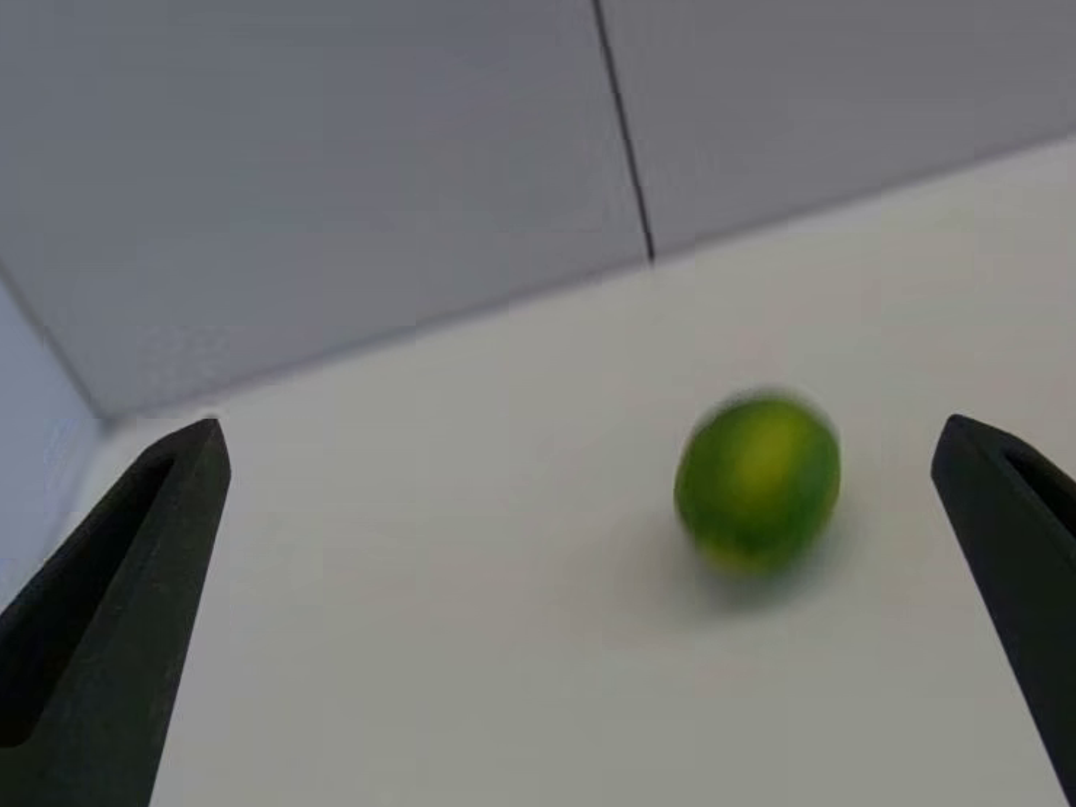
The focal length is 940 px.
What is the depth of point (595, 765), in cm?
35.2
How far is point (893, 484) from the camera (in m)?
0.414
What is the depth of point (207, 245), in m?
0.589
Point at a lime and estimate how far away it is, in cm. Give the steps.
Pixel: (758, 471)
Edge pixels: (703, 553), (811, 409)
Apparent size = √((811 − 703)² + (553 − 409)²) = 180 px
Physical size ≈ 7.2 cm
Depth = focal length × physical size / apparent size = 940 × 7.2 / 180 = 37.6 cm
